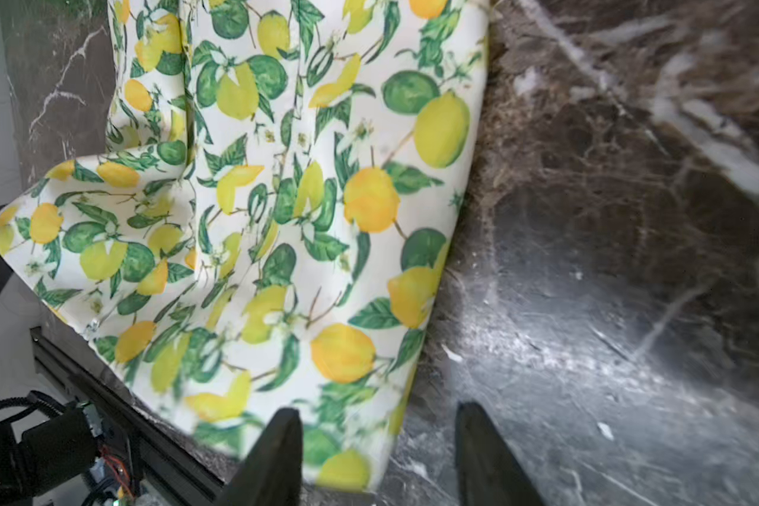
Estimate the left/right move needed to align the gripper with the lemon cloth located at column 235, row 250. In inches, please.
From here, 3.2in to the left.
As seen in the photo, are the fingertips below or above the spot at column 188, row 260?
In the photo, the fingertips are below the spot at column 188, row 260.
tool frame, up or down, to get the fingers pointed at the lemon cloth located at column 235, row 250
It's down.
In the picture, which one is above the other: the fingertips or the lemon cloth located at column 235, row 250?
In the picture, the lemon cloth located at column 235, row 250 is above the fingertips.
